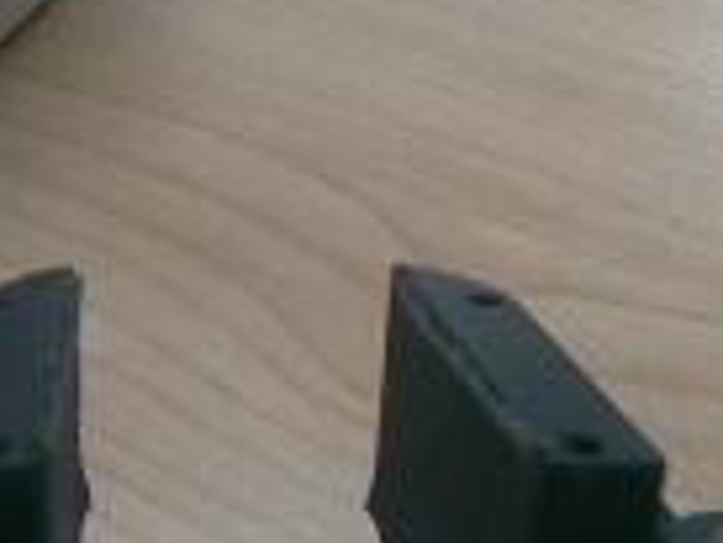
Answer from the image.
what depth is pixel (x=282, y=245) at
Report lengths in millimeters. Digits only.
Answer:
185
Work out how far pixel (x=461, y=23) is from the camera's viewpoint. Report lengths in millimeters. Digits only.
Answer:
222
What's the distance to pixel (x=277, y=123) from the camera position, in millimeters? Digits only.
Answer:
202
